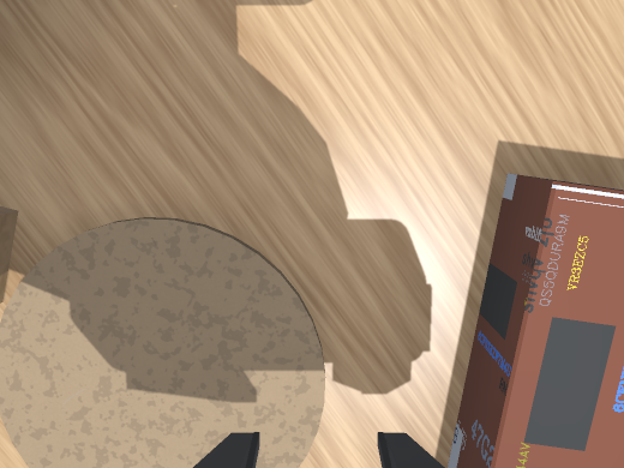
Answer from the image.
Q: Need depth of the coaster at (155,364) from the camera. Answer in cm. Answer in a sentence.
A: Along the camera's viewing axis, the coaster at (155,364) is 18.0 centimetres out.
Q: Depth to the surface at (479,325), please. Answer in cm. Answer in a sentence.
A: The camera is separated from the surface at (479,325) by 17.8 centimetres.
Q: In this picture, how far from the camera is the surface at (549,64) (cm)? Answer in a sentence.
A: From the viewpoint of this photo, the surface at (549,64) is 17.0 centimetres away.
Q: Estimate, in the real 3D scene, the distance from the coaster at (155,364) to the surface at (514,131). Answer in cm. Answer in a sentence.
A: The straight-line distance between the coaster at (155,364) and the surface at (514,131) is 12.6 centimetres.
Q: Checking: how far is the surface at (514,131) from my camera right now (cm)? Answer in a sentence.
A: The depth of the surface at (514,131) is 17.3 centimetres.
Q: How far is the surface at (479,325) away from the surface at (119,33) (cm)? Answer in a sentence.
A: The segment joining the surface at (479,325) and the surface at (119,33) has a length of 13.4 centimetres.
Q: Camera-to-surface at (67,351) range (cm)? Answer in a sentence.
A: Relative to the camera, the surface at (67,351) sits at a depth of 18.0 centimetres.
